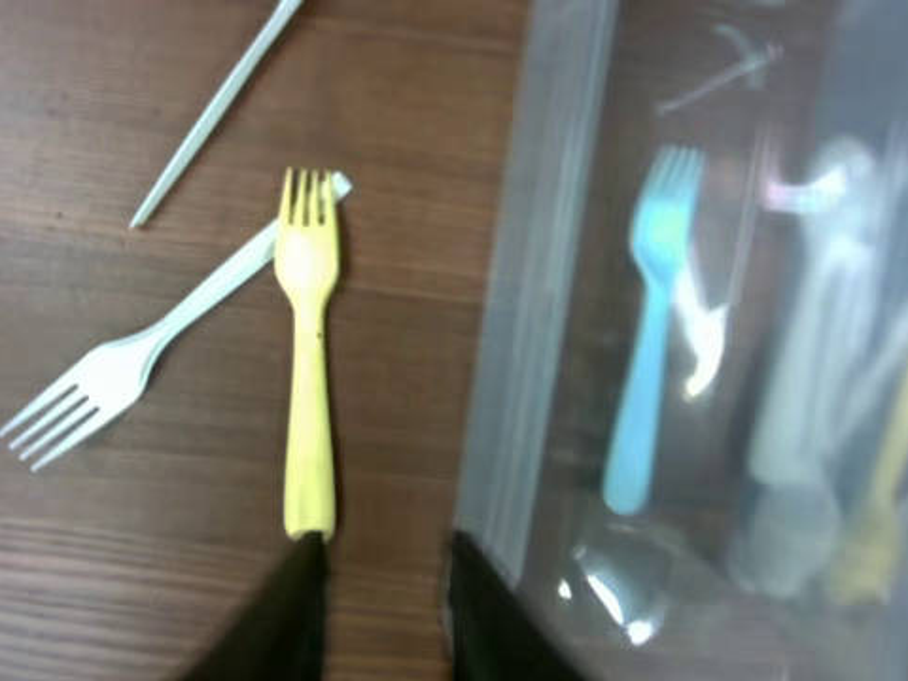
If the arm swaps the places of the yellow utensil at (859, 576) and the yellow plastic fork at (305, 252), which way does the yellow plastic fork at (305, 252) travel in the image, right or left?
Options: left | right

right

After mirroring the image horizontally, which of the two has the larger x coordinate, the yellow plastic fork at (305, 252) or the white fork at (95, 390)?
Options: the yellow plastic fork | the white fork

the white fork

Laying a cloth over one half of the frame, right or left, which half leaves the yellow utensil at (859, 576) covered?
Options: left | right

right

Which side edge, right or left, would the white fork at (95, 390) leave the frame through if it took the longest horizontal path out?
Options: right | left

right

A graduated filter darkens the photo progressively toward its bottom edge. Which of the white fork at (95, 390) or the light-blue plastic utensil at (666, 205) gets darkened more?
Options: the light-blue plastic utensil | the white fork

the white fork

